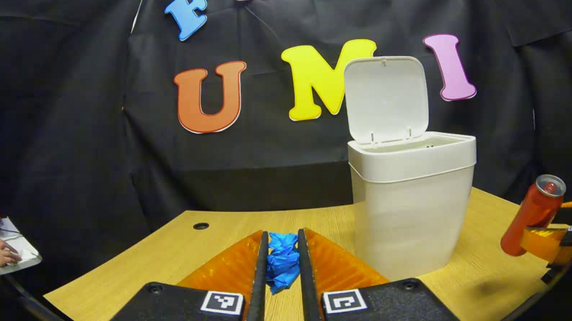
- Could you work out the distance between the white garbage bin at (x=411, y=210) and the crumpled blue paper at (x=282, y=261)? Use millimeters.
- Around 195 millimeters.
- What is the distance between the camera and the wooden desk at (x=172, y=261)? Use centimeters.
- Around 39.3 centimeters.
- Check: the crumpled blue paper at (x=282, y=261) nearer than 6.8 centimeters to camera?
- No.
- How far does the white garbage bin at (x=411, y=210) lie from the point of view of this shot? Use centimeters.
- Around 24.4 centimeters.
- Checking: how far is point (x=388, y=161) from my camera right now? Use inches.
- Around 9.3 inches.
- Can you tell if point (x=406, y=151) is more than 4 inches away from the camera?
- Yes.
